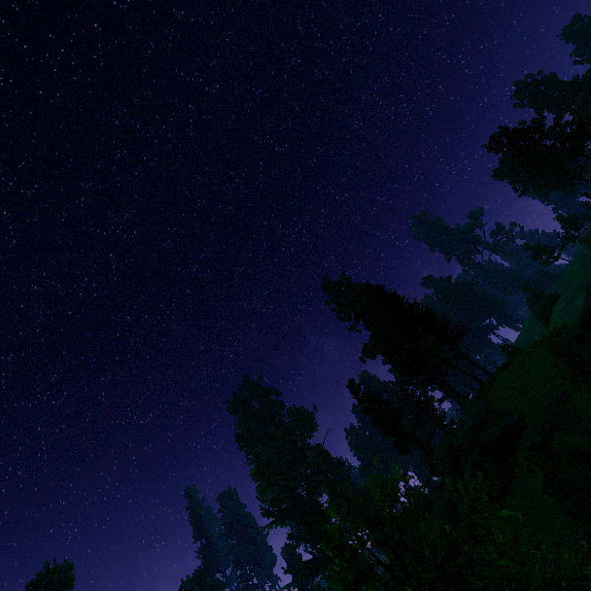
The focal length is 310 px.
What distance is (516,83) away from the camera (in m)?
77.6

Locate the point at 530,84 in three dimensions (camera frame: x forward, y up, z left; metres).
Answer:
(75.54, 50.86, -56.53)

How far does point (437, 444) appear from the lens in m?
30.8

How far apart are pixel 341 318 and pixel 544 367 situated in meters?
42.6

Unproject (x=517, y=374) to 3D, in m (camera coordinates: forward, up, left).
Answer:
(23.20, -6.00, -16.64)

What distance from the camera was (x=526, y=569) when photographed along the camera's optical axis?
19154 millimetres

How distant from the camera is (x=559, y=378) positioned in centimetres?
2014

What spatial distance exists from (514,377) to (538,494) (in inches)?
299

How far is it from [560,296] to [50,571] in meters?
122

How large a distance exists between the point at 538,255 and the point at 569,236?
720cm

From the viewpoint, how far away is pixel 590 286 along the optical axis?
2003 cm

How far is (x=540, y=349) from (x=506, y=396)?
4253mm

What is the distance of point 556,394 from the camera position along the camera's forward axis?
19753mm

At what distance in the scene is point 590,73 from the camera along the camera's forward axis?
67.2 metres

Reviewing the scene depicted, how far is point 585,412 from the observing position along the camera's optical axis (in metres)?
17.9

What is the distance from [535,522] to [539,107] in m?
91.9

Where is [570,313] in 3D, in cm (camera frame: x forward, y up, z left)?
(5165, -310, -4574)

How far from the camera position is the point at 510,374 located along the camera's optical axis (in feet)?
78.5
